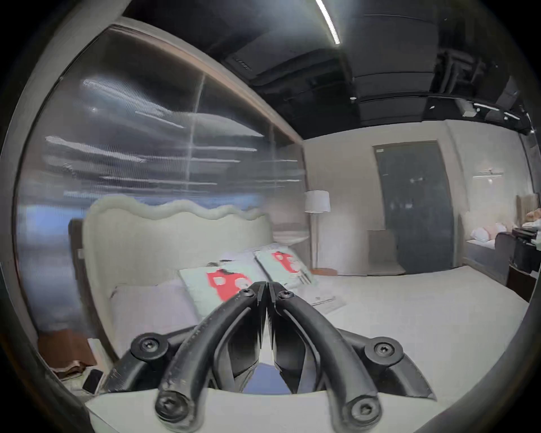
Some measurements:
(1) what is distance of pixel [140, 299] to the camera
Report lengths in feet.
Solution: Around 1.6 feet.
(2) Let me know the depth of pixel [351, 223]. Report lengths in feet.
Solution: I'd estimate 8.5 feet.
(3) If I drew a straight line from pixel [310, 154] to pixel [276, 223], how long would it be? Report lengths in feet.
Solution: The distance is about 6.4 feet.
